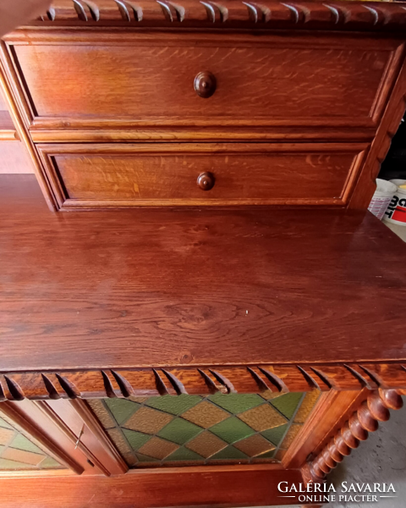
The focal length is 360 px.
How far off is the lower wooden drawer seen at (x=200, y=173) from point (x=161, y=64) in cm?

About 16.2 cm

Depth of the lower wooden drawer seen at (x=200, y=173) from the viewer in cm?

About 57.2 cm

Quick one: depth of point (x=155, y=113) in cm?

About 51.4 cm

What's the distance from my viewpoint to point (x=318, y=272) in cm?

About 48.5 cm

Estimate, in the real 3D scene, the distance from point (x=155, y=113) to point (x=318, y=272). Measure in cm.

About 31.8 cm

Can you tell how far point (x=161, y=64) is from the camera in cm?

About 48.1 cm

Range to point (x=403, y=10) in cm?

About 44.0 cm

